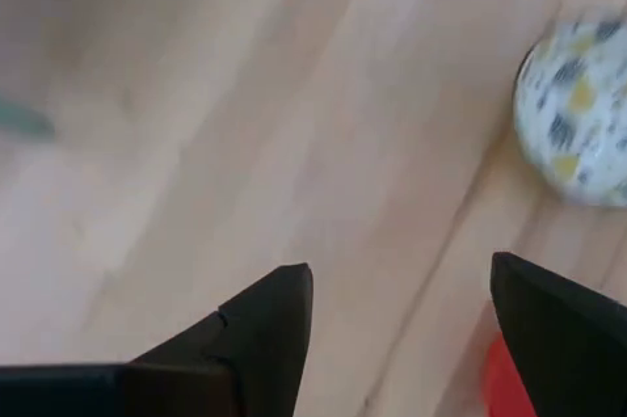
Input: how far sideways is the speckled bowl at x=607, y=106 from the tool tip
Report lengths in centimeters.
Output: right by 16.5
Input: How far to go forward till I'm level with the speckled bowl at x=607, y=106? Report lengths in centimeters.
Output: 20.6
